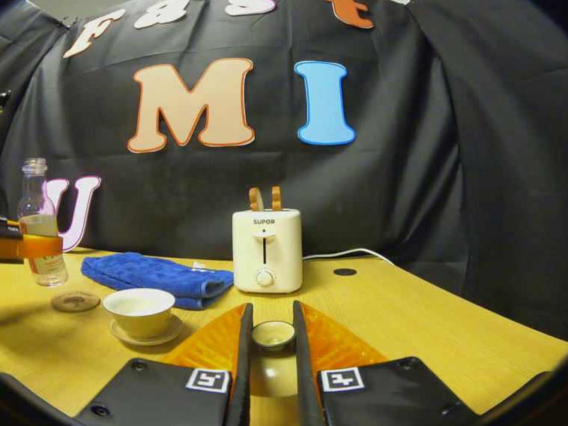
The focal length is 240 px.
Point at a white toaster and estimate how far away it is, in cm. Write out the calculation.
Location: (266, 230)
Edge pixels: (233, 252), (301, 250)
Apparent size = √((301 - 233)² + (252 - 250)²) = 68 px
Physical size ≈ 12.7 cm
Depth = focal length · physical size / apparent size = 240 · 12.7 / 68 = 44.8 cm
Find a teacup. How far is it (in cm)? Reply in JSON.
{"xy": [140, 307], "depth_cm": 24.7}
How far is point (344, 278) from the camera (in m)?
0.50
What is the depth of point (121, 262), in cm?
47.2
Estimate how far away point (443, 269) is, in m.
0.57
